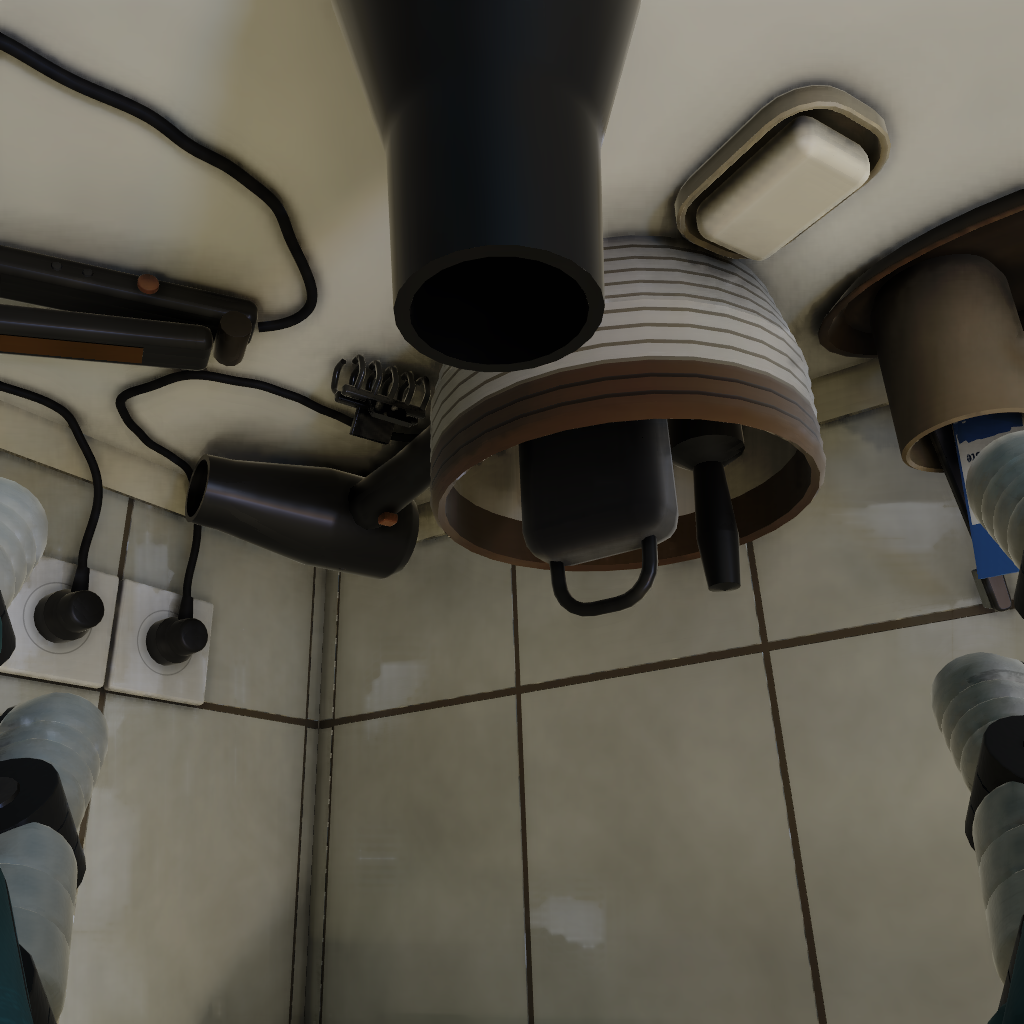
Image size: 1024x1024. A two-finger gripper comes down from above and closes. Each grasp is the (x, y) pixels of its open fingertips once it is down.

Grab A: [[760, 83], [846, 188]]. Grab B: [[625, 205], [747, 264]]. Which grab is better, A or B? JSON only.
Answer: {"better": "A", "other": "slips"}

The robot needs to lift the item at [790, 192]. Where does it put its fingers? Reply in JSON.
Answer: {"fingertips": [[760, 92], [897, 159]]}

